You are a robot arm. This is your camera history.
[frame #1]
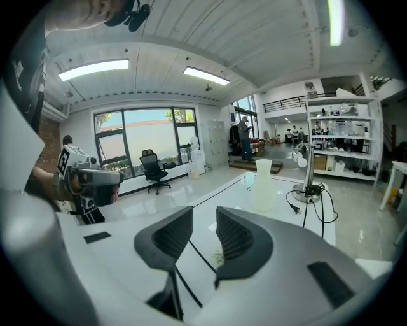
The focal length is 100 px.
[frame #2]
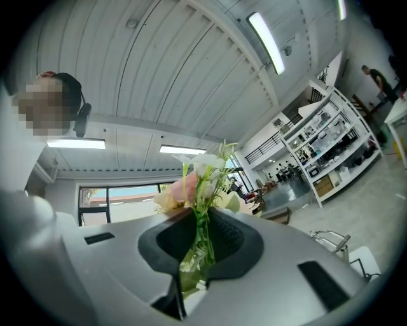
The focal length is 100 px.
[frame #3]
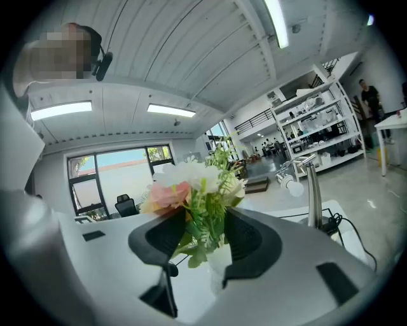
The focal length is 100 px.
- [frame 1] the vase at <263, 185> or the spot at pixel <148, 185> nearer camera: The vase at <263, 185>
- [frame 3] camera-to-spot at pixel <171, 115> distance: 259cm
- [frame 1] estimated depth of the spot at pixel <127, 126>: 238cm
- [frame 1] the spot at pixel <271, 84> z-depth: 212cm
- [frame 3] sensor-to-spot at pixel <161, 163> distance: 335cm
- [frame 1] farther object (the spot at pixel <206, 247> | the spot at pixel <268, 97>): The spot at pixel <268, 97>
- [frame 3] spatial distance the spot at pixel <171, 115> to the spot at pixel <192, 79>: 128cm
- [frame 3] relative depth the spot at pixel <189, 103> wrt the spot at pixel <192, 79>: 75cm
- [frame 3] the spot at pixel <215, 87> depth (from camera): 204cm
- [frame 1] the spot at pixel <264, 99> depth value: 501cm
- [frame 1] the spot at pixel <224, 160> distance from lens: 371cm
